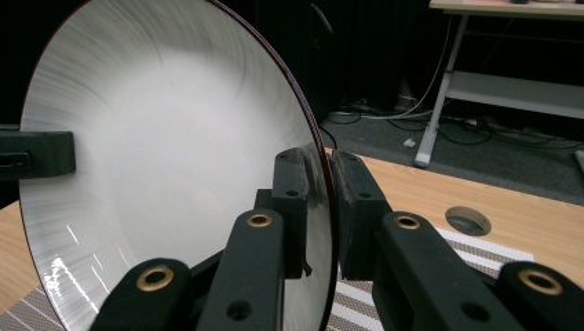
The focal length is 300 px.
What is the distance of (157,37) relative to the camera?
130mm

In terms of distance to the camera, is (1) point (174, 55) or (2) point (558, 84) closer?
(1) point (174, 55)

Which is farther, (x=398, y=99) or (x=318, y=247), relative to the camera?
(x=398, y=99)

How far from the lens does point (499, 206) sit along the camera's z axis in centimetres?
37.7

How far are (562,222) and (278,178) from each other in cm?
42.7

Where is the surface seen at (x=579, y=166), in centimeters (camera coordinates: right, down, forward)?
(143.5, 0.3, 148.1)

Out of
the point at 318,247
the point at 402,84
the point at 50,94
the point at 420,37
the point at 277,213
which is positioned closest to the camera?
the point at 277,213

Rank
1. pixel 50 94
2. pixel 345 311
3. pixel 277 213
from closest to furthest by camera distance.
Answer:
pixel 277 213 < pixel 50 94 < pixel 345 311

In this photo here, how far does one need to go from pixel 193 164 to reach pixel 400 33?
1889mm

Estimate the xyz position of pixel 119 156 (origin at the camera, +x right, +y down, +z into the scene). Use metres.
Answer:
(-0.095, -0.005, 0.165)

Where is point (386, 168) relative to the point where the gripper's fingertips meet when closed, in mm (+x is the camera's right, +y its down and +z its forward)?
(133, -2, 334)

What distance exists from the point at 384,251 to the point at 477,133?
2.03m

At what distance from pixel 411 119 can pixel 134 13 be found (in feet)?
6.55

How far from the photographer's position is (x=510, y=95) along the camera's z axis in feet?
4.84

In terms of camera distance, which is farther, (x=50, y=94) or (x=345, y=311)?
(x=345, y=311)

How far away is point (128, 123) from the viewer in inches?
6.33

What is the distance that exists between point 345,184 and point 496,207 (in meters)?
0.38

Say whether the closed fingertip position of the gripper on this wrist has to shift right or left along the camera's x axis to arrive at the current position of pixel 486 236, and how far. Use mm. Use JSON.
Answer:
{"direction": "right", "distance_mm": 214}

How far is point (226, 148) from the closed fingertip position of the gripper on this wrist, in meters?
0.05

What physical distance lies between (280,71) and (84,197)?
0.464 feet

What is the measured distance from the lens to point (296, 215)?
7.6 cm

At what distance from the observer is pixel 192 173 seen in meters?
0.16

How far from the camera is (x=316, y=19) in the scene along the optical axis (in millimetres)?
1368

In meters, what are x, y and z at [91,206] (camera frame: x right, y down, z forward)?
(-0.114, 0.023, 0.170)

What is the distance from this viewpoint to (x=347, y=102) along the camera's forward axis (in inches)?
83.85

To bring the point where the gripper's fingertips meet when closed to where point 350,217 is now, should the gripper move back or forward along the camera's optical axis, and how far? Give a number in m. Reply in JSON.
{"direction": "back", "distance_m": 0.036}

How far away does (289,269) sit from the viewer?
0.264 ft
